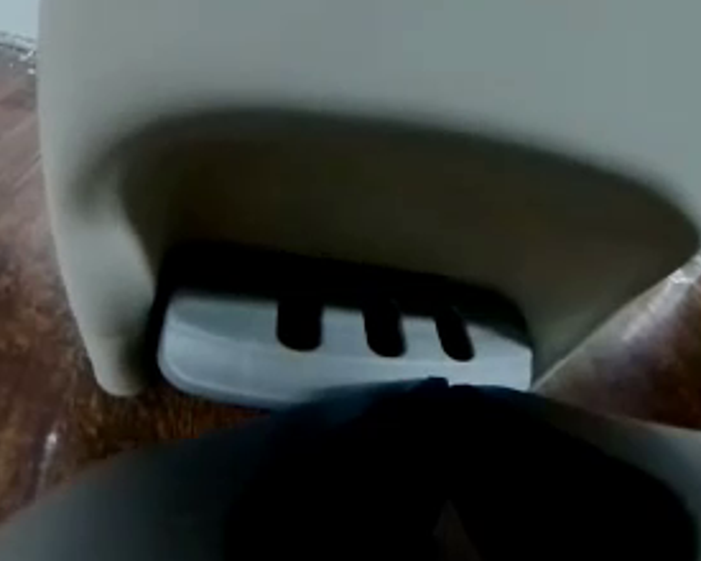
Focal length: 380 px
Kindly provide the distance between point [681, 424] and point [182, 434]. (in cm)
23.9cm

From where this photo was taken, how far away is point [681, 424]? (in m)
0.168m

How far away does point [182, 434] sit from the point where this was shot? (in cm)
12.0cm

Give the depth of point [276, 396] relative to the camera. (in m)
0.119m

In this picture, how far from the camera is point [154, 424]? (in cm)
12.0cm

